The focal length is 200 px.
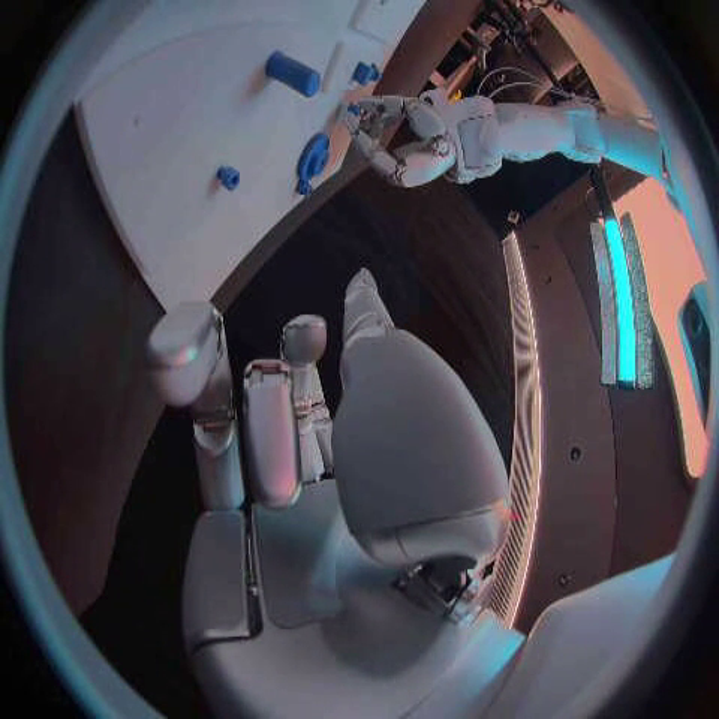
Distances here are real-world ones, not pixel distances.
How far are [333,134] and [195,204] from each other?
0.237 m

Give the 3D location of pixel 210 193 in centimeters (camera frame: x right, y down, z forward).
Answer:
(-11.4, -10.5, 11.6)

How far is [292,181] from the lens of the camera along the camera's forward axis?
235mm

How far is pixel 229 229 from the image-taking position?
0.174m

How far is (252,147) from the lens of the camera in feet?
0.407

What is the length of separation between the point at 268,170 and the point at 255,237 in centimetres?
8.9

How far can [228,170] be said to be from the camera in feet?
0.354

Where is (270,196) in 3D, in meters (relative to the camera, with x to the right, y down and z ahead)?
(-0.105, -0.163, 0.210)

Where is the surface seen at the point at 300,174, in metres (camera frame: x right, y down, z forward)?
(-0.074, -0.203, 0.227)

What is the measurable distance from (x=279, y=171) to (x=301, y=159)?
4.3 cm

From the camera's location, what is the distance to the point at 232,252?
0.680 feet

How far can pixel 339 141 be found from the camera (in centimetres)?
26.7

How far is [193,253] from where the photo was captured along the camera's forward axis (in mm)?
138

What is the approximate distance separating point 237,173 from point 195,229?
53 mm

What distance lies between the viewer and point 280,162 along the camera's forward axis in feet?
0.587

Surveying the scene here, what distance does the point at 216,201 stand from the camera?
12.8 cm

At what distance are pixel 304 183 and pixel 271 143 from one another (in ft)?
0.368
